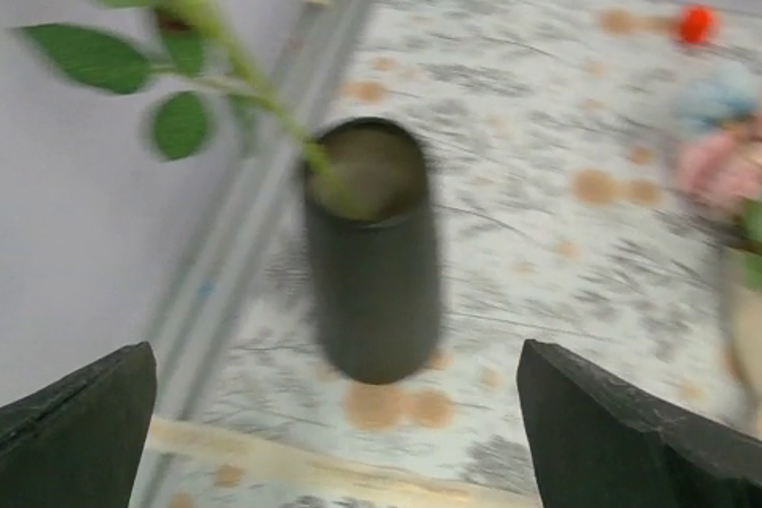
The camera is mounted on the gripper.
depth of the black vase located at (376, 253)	352 mm.
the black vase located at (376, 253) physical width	72 mm.
